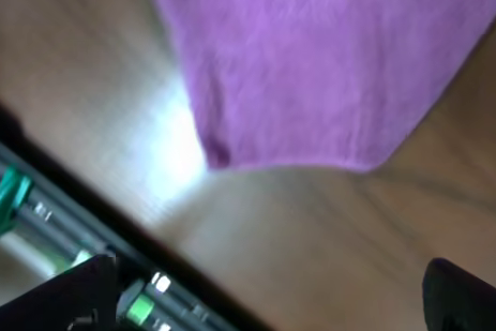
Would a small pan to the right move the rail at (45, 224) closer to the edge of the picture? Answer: yes
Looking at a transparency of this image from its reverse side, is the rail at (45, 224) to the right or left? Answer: right
